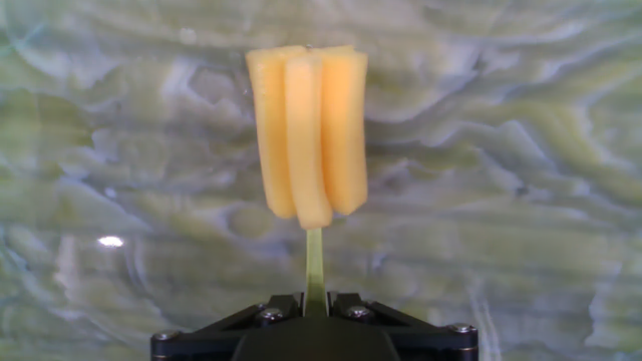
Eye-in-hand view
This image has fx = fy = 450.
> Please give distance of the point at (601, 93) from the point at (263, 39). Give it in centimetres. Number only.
15.8
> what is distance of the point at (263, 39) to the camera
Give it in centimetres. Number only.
20.2
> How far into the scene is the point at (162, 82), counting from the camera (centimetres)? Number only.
21.7
